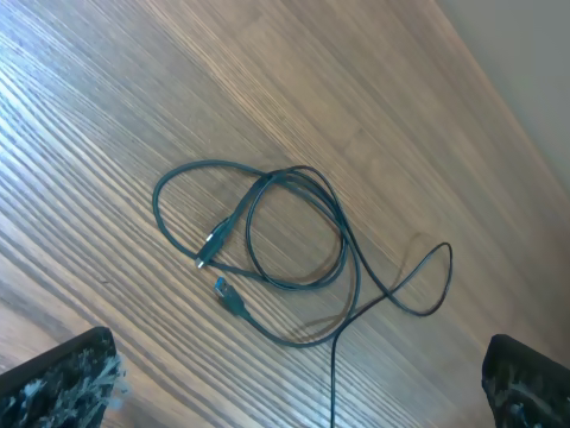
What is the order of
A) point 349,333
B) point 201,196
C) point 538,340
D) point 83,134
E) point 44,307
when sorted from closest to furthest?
1. point 44,307
2. point 83,134
3. point 201,196
4. point 349,333
5. point 538,340

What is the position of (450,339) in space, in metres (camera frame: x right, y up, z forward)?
(0.211, -0.159, 0.476)

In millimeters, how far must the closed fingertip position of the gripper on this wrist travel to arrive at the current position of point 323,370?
312

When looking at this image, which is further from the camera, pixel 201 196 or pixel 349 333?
pixel 349 333

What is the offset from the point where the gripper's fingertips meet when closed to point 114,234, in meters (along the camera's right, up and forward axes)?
(-0.137, 0.018, 0.213)

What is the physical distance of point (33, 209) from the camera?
28.4cm

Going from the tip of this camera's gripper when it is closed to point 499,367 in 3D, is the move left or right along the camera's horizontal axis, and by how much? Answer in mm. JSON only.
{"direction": "right", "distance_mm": 46}

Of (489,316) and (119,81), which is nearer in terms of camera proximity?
(119,81)

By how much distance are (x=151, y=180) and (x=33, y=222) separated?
8.8 centimetres

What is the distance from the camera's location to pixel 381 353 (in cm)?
41.9

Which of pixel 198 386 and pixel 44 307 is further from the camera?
pixel 198 386

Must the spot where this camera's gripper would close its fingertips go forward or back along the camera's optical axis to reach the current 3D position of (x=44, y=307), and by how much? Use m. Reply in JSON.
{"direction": "forward", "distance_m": 0.184}

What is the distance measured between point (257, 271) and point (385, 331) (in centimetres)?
17.1

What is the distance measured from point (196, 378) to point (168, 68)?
269mm

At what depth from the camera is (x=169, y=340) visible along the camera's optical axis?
31.6cm

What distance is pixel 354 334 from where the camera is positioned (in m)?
0.405

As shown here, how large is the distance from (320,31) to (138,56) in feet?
0.692

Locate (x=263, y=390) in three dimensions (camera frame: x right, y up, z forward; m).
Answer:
(-0.019, -0.159, 0.348)

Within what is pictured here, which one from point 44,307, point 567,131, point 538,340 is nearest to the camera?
point 44,307

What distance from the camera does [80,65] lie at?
313 millimetres

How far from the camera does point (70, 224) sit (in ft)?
0.965

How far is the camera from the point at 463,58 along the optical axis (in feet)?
1.894

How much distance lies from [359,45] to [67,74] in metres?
0.323

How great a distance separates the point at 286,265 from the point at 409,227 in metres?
0.179

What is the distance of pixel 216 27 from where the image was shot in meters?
0.377

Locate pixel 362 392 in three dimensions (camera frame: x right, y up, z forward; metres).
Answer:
(0.082, -0.188, 0.400)

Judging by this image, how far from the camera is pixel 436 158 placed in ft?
1.681
